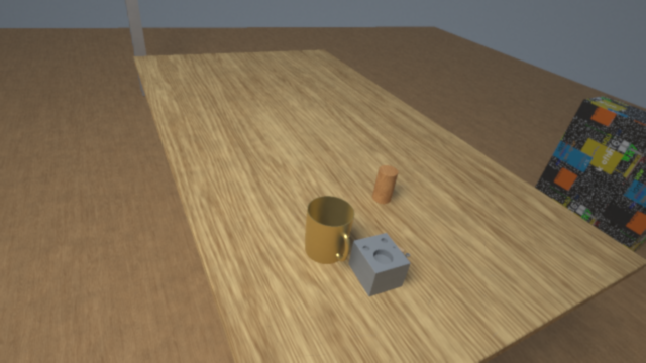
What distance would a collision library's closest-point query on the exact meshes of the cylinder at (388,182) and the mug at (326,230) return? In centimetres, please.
About 18.0 cm.
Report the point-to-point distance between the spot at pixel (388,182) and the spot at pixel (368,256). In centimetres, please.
About 26.5 cm.
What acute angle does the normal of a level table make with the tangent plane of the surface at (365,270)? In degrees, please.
About 0°.
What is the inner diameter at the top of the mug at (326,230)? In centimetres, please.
About 9.3 cm.
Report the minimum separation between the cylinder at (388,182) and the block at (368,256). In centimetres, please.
About 18.6 cm.
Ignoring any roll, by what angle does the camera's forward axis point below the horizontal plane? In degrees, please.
About 35°.
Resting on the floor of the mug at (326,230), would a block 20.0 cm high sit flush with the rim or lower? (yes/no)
No.
